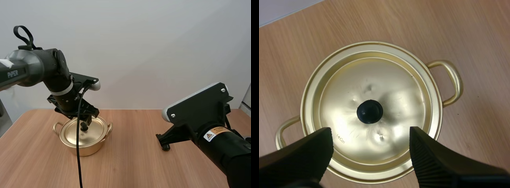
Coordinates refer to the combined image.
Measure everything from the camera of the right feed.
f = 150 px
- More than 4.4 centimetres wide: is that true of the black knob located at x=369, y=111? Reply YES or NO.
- NO
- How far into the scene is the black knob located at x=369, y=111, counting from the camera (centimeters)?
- Somewhere near 15.9 centimetres.
